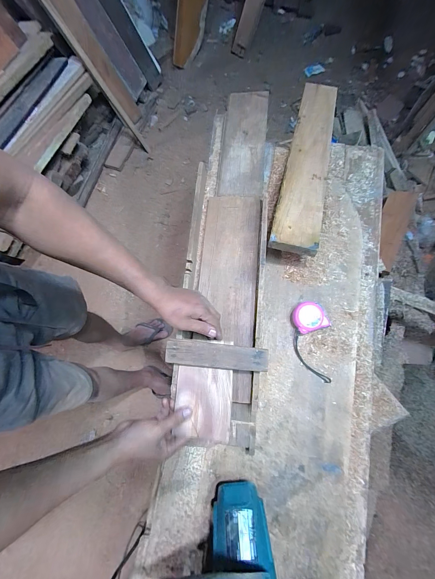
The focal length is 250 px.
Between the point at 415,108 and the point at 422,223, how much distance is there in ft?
1.679

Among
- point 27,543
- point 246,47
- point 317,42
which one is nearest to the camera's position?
point 27,543

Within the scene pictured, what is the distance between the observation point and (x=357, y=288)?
58.8 centimetres

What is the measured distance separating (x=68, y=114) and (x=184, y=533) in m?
1.574

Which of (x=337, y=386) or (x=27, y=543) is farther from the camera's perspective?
(x=27, y=543)

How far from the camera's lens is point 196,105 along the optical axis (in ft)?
5.106

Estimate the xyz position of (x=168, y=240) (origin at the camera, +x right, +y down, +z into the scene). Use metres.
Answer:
(-0.261, -0.263, 1.330)

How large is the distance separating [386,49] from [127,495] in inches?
118.57

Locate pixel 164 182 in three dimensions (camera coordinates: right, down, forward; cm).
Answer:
(-30.4, -62.0, 143.4)

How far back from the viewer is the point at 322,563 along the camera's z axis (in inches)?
17.68

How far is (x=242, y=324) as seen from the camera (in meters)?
0.514

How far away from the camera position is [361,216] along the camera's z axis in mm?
668

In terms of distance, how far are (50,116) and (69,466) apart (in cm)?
139.2

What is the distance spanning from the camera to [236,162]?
622 mm

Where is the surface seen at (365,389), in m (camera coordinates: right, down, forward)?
(0.319, 0.218, 0.537)

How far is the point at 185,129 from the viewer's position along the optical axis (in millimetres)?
1539

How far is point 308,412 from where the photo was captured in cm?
52.3

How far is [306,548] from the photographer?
45.7 cm

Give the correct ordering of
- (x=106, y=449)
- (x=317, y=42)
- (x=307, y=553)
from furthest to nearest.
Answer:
(x=317, y=42) > (x=307, y=553) > (x=106, y=449)

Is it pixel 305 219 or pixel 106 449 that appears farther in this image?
pixel 305 219

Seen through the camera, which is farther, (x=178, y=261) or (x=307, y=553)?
(x=178, y=261)

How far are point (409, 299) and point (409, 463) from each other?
998 mm

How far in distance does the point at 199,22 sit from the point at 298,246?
2.101 meters
